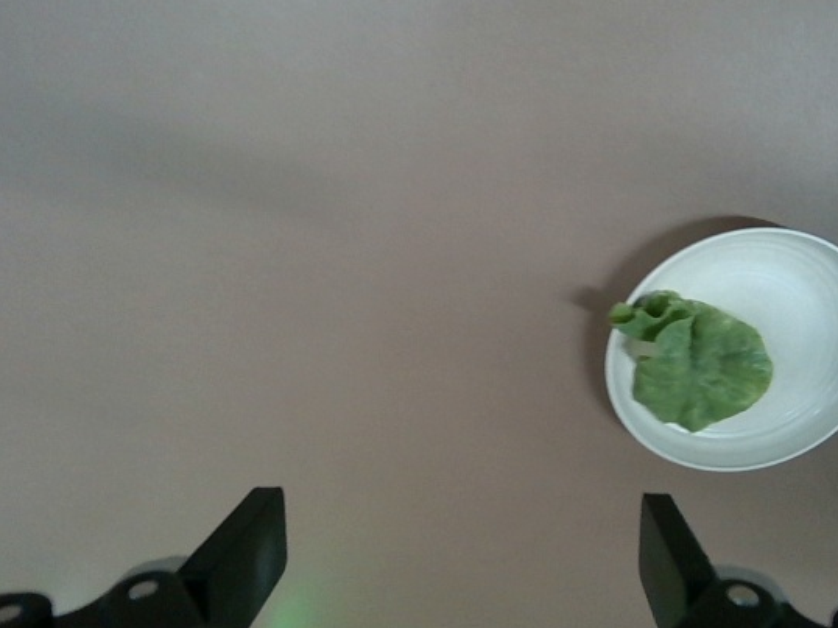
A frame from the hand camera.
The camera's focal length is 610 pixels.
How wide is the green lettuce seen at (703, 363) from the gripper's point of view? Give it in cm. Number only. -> 9.5
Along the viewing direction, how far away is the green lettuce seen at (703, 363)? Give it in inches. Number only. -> 17.8
